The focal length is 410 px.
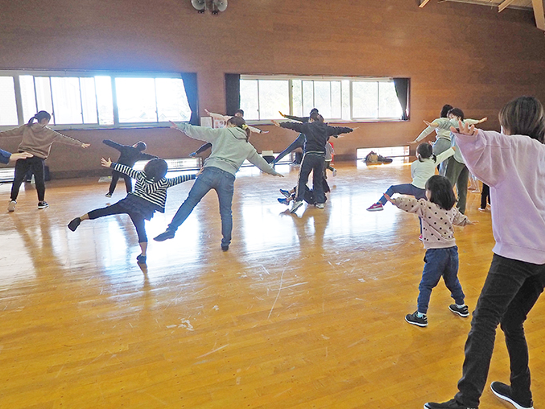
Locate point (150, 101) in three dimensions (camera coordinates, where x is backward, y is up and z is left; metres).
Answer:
(-10.13, 2.48, 2.88)

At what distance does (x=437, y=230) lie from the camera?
2519mm

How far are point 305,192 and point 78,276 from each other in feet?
10.3

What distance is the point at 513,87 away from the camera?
13070 millimetres

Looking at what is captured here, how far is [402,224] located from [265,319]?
8.96 ft

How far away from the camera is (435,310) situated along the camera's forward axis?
2.79 meters

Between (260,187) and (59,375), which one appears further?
(260,187)

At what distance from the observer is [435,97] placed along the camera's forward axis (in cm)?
1224

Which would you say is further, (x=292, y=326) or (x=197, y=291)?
(x=197, y=291)

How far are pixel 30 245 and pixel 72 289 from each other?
1.59 metres

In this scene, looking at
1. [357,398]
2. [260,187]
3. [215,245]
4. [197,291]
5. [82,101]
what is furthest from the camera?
[82,101]

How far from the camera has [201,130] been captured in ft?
13.6

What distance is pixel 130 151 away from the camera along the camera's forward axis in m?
6.10

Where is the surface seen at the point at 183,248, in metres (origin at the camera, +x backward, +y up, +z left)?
(-4.38, -0.43, 0.88)

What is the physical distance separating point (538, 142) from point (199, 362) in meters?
2.00

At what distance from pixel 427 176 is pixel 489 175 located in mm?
2900

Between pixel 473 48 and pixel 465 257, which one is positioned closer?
pixel 465 257

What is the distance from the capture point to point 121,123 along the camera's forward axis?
999 cm

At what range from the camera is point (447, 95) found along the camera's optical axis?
40.5ft

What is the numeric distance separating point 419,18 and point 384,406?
12.3m

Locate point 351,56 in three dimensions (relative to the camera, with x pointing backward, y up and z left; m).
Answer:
(-11.21, 4.16, -2.23)

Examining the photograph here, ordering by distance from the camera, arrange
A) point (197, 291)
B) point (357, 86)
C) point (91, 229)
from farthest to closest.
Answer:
point (357, 86)
point (91, 229)
point (197, 291)

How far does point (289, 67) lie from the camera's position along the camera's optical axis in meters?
10.7
